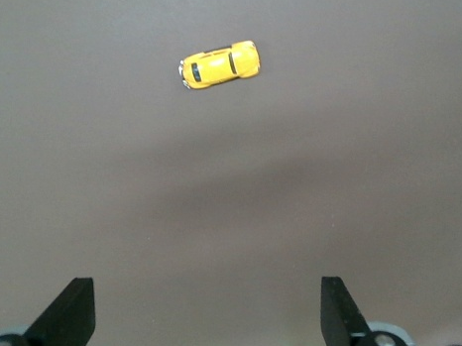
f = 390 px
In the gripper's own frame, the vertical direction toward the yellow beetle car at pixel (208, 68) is up.
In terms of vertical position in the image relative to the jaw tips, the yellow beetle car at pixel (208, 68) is further up.
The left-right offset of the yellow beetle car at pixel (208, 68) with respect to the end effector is 2.2 cm left.
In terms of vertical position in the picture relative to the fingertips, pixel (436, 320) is further down.
